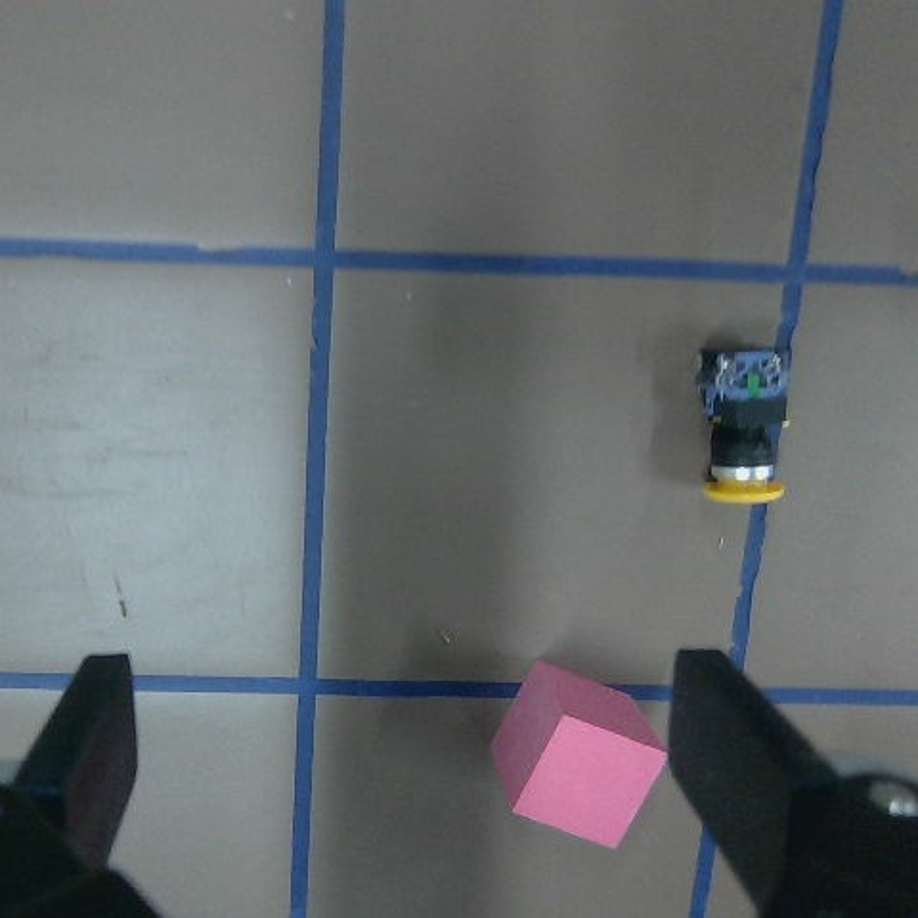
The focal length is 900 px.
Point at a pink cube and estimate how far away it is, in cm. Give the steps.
Pixel: (578, 754)
Opposite edges: (505, 720), (647, 791)
Span in the image = sqrt((647 - 505)**2 + (791 - 720)**2) = 159 px
Actual span ~ 8.0 cm
Distance = focal length * actual span / span in the image = 900 * 8.0 / 159 = 45.3 cm
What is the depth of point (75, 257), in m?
0.442
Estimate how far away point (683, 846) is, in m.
0.527
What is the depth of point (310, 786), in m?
0.512
